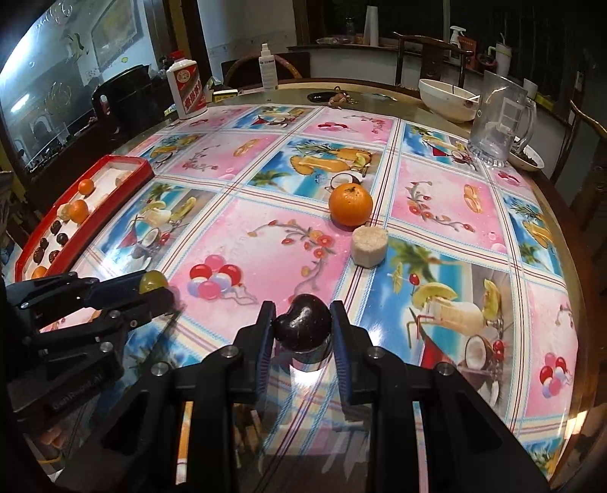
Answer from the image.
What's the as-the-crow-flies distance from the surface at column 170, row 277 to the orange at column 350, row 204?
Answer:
157 mm
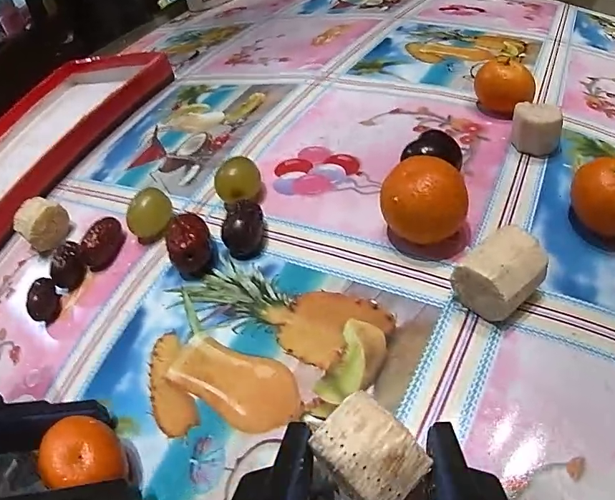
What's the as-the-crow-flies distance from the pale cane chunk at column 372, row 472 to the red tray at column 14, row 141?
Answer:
506 mm
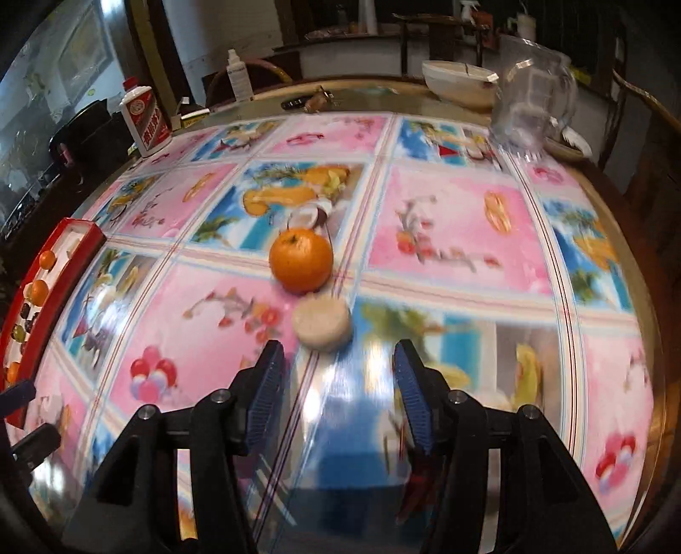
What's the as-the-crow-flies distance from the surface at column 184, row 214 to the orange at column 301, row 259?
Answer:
167 mm
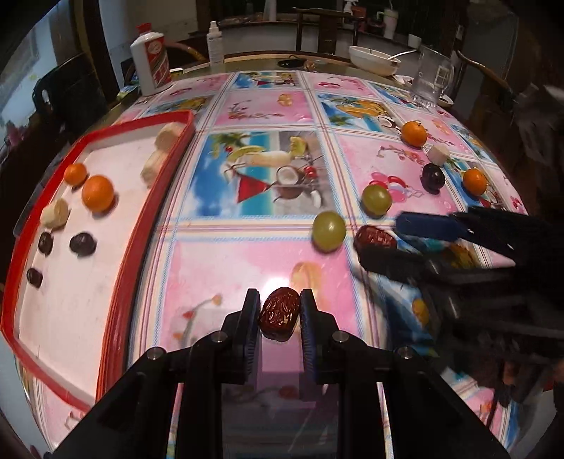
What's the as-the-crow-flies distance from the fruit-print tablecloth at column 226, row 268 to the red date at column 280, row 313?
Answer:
52 mm
